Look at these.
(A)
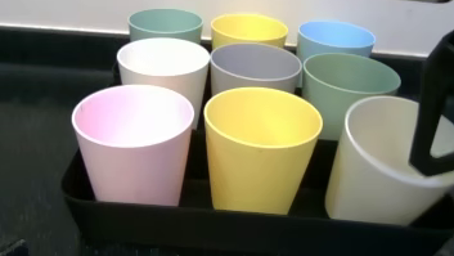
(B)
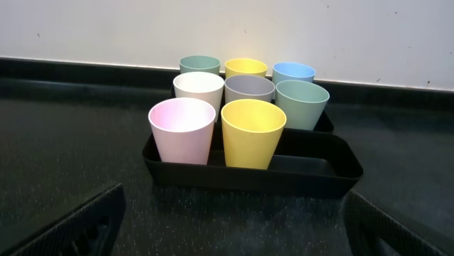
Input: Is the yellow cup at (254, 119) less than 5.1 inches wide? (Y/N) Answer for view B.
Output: Y
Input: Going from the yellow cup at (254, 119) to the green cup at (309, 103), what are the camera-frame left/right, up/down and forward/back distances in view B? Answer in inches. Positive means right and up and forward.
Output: (+3.1, +0.9, +0.6)
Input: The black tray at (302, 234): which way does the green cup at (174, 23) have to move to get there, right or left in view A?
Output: right
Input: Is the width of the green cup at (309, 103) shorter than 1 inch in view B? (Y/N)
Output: N
